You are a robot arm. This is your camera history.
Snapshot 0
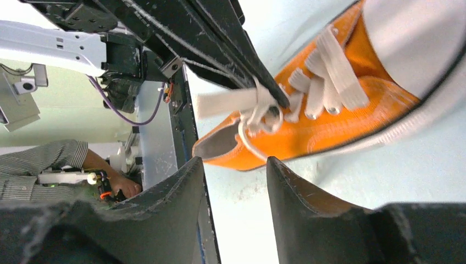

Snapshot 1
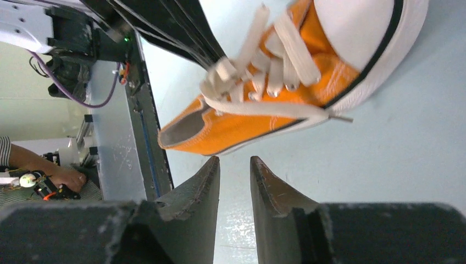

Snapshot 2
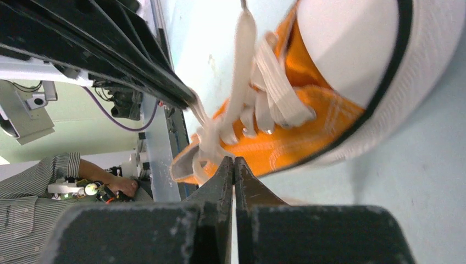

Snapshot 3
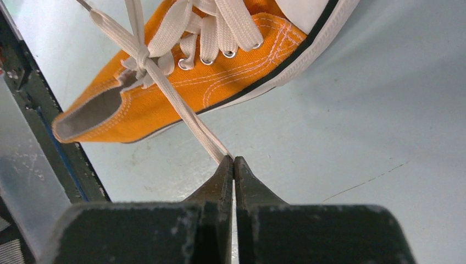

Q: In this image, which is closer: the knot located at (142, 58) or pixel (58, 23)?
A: The knot located at (142, 58) is closer.
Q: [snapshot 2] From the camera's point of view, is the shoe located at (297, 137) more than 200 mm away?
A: no
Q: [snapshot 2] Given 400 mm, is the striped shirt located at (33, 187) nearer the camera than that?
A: no
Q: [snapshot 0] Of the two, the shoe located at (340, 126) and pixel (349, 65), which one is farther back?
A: The farther one is the shoe located at (340, 126).
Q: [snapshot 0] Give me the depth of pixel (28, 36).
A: It's 341 mm away.
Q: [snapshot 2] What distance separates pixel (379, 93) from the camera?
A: That's 96 mm.
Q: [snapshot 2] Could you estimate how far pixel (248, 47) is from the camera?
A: I'd say 124 mm.
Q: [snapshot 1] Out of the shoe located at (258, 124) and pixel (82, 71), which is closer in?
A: The closer one is the shoe located at (258, 124).
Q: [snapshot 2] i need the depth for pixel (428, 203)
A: Around 112 mm.
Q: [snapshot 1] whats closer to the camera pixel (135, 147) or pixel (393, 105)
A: Pixel (393, 105) is closer to the camera.
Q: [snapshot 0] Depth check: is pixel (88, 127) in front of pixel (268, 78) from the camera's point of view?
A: no
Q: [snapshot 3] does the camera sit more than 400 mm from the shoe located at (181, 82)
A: no
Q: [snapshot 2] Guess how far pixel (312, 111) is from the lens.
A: About 118 mm.
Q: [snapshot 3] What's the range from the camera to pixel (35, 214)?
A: Close to 552 mm.
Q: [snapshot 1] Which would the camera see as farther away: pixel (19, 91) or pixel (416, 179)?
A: It would be pixel (19, 91).
